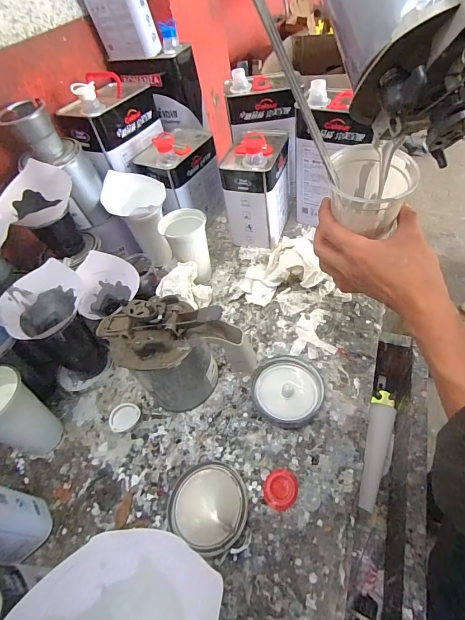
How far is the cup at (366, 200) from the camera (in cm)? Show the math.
Edge pixels: (372, 144), (372, 238)
True span ≈ 9.5 cm
Span in the image = 238 - 144 = 94 px
Focal length ≈ 350 px
Depth = focal length × true span / span in the image = 350 × 9.5 / 94 = 35.4 cm
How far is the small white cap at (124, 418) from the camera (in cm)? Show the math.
Edge pixels: (108, 417), (141, 417)
True span ≈ 4.9 cm
Span in the image = 141 - 108 = 33 px
Depth = focal length × true span / span in the image = 350 × 4.9 / 33 = 52.0 cm
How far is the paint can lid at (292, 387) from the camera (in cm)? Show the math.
Edge pixels: (251, 391), (324, 391)
True span ≈ 10.8 cm
Span in the image = 324 - 251 = 73 px
Depth = focal length × true span / span in the image = 350 × 10.8 / 73 = 51.8 cm
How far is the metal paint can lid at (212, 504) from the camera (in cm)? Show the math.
Edge pixels: (208, 463), (208, 558)
True span ≈ 11.8 cm
Span in the image = 558 - 463 = 95 px
Depth = focal length × true span / span in the image = 350 × 11.8 / 95 = 43.5 cm
